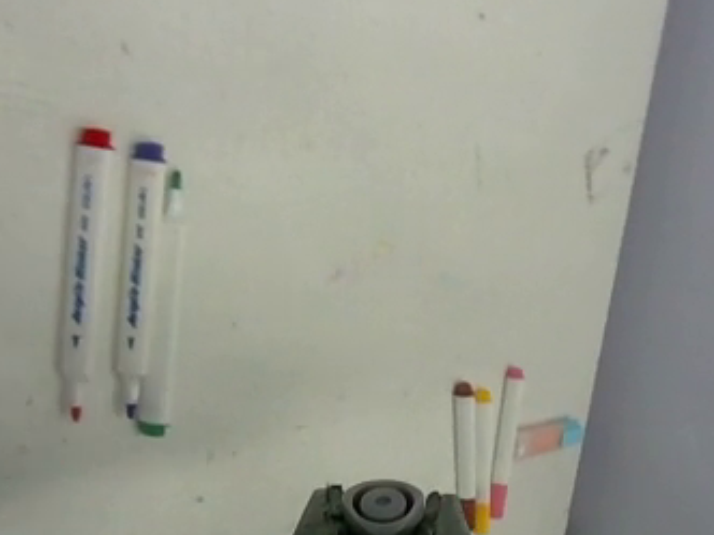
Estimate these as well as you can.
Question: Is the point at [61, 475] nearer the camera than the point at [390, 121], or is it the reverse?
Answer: The point at [61, 475]

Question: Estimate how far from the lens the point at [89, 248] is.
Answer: About 32.4 cm

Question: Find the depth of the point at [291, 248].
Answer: About 41.9 cm

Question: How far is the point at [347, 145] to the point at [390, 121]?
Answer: About 3.6 cm

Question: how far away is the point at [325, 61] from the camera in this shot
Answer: About 41.5 cm

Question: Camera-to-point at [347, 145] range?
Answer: About 43.7 cm

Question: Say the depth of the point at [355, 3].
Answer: About 42.5 cm

